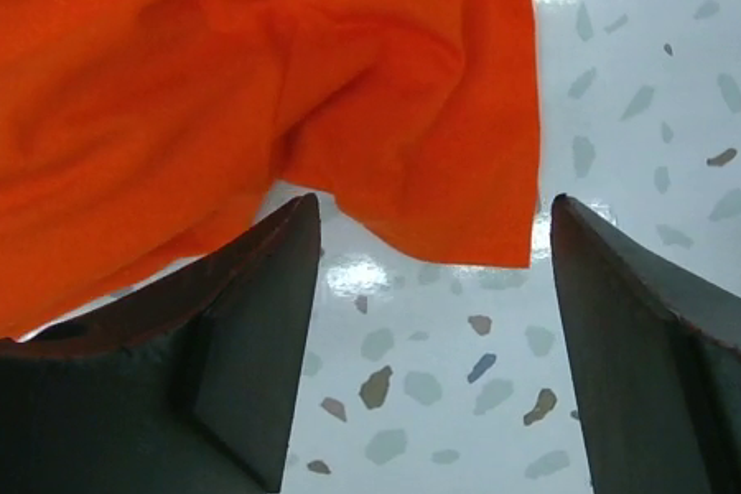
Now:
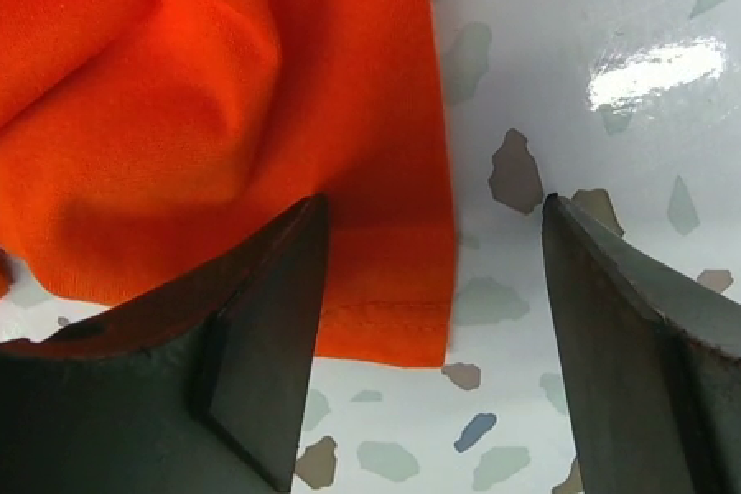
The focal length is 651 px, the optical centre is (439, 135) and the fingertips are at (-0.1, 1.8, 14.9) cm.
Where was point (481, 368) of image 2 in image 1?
[492, 319]
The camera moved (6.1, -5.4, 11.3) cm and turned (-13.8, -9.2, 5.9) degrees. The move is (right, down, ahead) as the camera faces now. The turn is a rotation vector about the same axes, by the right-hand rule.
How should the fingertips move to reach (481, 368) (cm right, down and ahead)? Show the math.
Match in image 1: (492, 319)
Lens distortion: small
Corrected for the turn = (492, 319) rotated by (13.8, 9.2, -5.9) degrees = (607, 149)
Disparity in y = 149 − 368 = -219 px
Pixels from centre = 149 − 135 = 14 px
Depth = (focal length × move down − pixels from centre × move ahead) / disparity = (651 × (-5.4) − 14 × 11.3) / (-219) = (-3515.4 − 158.2) / (-219) = -3673.6 / (-219) = 16.8 cm
Right of the camera = (x − centre x) × depth / focal length = (481 − 439) × 16.8 / 651 = 1.1 cm
Down from the camera = (y − centre y) × depth / focal length = (368 − 135) × 16.8 / 651 = 6.0 cm
Offset = (right, down, depth) − fingertips = (1.1, 6.0, 16.8) − (-0.1, 1.8, 14.9) = (1.2, 4.2, 1.9) cm
Would the fingertips close on that exact spot? no
